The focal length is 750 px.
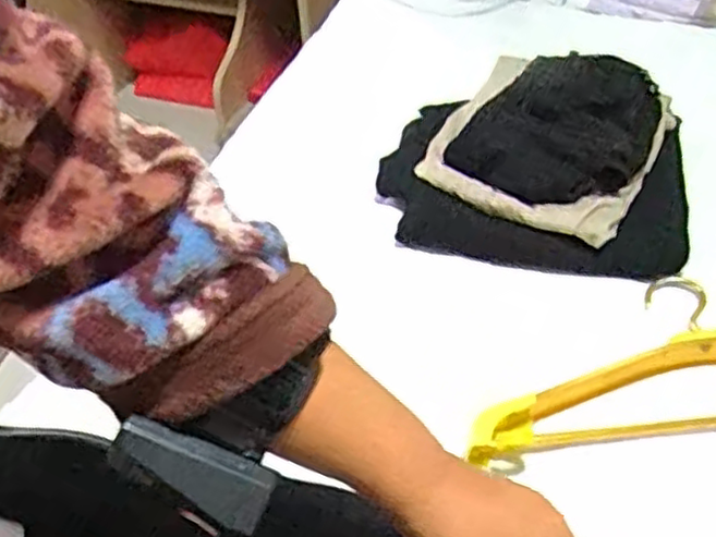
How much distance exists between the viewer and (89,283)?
0.293 metres

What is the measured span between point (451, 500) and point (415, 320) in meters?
0.440

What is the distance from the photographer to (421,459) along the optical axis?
33.6 centimetres

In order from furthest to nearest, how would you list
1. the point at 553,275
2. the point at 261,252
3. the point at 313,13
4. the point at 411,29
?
1. the point at 313,13
2. the point at 411,29
3. the point at 553,275
4. the point at 261,252

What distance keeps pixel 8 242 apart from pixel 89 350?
48 mm

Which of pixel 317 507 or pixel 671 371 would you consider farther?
pixel 671 371

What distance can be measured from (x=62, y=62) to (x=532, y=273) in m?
0.510

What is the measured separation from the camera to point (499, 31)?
119.7cm

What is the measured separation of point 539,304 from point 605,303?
0.200ft

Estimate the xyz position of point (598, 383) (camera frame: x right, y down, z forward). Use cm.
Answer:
(19.5, 9.3, 58.7)

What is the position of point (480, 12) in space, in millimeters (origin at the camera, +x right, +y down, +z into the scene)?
(191, -392, 1189)

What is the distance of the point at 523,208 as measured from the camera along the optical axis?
69.9 cm

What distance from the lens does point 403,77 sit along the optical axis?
1442 mm

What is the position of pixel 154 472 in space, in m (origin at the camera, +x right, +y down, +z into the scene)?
(-0.084, 0.085, 0.312)

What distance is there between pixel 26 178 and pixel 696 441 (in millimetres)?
491

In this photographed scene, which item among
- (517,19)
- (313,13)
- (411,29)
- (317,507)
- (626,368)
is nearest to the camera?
(317,507)

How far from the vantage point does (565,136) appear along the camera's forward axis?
72.6 centimetres

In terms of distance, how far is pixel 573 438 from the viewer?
542mm

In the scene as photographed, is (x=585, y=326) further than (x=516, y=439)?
Yes

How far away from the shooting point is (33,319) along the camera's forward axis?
0.288 metres

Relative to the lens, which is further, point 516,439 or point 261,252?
point 516,439

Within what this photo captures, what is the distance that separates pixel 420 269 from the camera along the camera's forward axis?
74.6 centimetres

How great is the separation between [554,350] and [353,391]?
43.2 centimetres
